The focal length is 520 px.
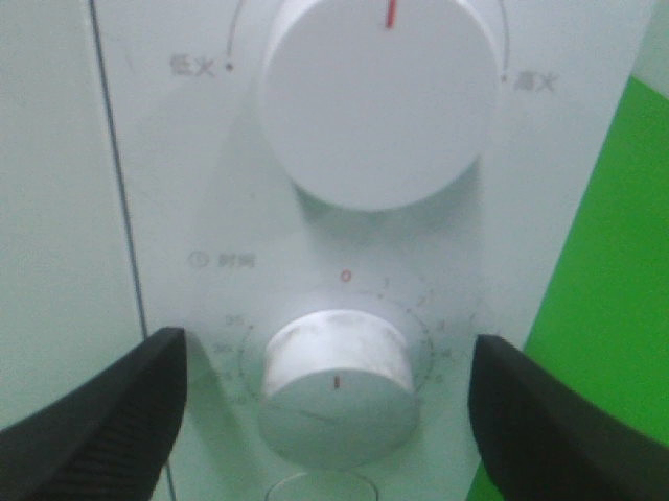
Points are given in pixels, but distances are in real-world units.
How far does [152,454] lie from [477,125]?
0.079 meters

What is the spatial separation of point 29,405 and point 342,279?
8.8 centimetres

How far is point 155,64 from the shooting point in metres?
0.091

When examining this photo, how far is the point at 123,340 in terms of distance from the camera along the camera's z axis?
0.406 feet

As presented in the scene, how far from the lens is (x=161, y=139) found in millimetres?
98

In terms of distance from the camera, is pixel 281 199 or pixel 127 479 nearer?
pixel 127 479

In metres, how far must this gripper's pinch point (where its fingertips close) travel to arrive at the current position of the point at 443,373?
0.032

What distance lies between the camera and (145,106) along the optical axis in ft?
0.311

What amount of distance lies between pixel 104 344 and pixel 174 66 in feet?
0.229

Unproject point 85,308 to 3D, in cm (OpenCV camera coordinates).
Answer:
(-5.6, 1.7, 11.8)

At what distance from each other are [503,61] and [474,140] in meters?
0.018

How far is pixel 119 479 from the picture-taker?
7.7 centimetres

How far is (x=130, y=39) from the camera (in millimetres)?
89

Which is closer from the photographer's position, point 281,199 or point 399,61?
point 399,61

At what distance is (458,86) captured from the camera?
79mm

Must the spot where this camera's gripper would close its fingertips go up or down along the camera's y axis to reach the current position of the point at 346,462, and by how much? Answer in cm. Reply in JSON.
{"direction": "down", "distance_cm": 2.4}

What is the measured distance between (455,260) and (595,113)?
0.039m

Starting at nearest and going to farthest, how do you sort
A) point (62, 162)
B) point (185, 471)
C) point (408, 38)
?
point (408, 38), point (62, 162), point (185, 471)

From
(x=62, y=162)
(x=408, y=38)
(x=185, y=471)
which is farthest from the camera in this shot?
(x=185, y=471)

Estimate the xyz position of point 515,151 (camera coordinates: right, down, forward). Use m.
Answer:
(0.035, -0.016, 0.101)

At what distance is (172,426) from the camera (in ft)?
0.349

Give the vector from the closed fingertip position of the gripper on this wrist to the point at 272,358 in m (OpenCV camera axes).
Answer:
(-0.015, -0.002, 0.000)

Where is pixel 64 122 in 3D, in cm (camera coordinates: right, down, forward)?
(-4.9, -2.0, 9.6)

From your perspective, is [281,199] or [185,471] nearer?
[281,199]

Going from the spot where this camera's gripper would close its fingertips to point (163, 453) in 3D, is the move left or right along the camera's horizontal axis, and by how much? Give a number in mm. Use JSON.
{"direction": "left", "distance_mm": 33}

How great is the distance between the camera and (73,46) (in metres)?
0.089

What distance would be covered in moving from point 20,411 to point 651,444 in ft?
0.462
